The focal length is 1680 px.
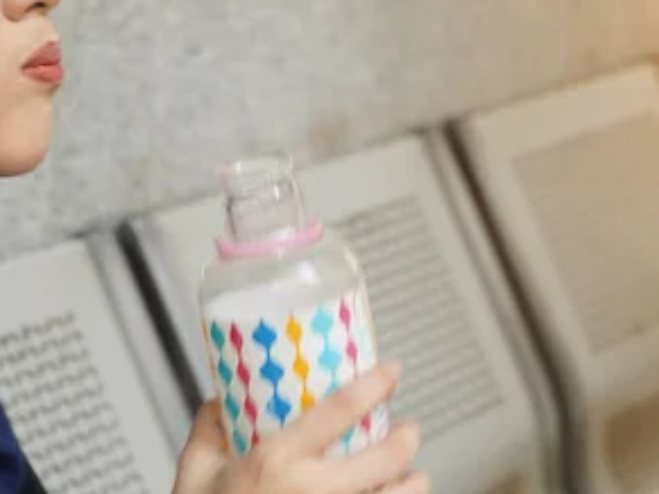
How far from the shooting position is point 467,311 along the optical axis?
224 cm

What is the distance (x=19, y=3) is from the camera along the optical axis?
1.01 meters

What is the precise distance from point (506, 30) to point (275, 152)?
1.65 ft

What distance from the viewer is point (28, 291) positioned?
1.76 m

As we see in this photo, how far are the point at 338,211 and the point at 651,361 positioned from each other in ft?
1.96

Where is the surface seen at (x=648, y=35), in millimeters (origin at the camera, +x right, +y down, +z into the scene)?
(515, -342, 2730)

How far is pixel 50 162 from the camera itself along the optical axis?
1.86 metres

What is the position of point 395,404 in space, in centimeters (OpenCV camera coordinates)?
(8, 19, 208)

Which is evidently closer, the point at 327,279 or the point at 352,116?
the point at 327,279

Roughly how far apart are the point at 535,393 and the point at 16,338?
847mm

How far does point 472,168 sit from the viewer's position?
7.63 ft

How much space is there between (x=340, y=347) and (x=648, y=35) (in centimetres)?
189

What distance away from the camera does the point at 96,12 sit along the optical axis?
6.15 feet

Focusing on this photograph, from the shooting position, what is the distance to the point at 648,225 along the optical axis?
2540mm

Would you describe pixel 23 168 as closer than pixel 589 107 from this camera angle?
Yes

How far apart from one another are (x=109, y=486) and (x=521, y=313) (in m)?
0.77

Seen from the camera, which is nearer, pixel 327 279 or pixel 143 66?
pixel 327 279

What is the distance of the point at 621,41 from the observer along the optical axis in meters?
2.68

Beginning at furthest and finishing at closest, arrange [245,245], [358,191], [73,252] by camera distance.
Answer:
[358,191] → [73,252] → [245,245]

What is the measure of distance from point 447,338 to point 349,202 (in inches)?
8.8

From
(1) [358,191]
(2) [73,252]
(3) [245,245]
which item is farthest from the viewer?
(1) [358,191]

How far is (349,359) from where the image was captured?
964mm

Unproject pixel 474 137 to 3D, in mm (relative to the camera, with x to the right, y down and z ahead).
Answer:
(201, -153, 2339)
